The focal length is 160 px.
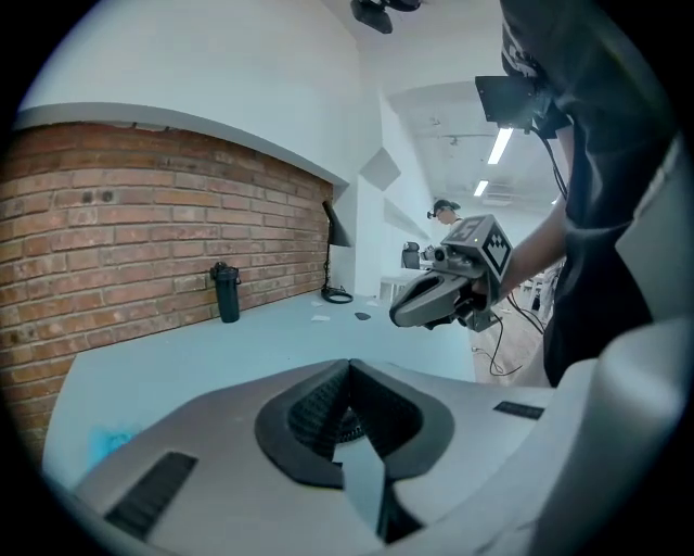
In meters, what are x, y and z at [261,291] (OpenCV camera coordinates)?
(-0.377, 0.068, 0.695)

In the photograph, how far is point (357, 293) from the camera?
1033 millimetres

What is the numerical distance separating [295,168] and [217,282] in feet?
2.165

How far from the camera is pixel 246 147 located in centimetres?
51.0

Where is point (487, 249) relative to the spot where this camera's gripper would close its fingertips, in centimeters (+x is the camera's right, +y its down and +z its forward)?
(15.6, -8.5, 4.2)

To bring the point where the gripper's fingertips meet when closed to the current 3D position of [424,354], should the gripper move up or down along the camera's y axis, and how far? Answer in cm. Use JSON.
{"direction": "down", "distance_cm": 15.9}

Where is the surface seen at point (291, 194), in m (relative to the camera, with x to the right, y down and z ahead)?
(-0.270, -0.410, 0.750)

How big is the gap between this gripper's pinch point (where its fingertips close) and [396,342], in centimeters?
40.6

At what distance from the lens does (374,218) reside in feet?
3.639

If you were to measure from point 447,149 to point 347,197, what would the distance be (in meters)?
3.030

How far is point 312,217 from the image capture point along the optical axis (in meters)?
0.896

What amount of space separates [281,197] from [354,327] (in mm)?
668

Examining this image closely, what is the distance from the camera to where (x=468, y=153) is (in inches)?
89.29

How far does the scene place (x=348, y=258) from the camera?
1.006 m

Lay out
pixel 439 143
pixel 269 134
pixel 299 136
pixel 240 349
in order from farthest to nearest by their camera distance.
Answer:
pixel 439 143
pixel 299 136
pixel 269 134
pixel 240 349

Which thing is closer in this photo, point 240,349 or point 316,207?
point 240,349

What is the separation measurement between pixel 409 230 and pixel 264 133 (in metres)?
2.930

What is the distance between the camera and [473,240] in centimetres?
16.9

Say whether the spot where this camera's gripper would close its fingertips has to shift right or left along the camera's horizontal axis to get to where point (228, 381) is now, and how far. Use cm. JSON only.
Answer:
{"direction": "left", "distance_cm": 25.3}

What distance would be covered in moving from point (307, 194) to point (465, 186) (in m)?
4.991

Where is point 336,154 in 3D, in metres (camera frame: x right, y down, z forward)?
(-0.045, -0.668, 0.775)

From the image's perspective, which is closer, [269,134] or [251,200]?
[269,134]

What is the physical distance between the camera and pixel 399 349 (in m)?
0.428

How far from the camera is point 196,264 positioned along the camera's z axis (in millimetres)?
456

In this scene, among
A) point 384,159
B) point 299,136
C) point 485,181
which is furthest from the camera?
point 485,181

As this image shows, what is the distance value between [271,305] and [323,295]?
10.58 inches
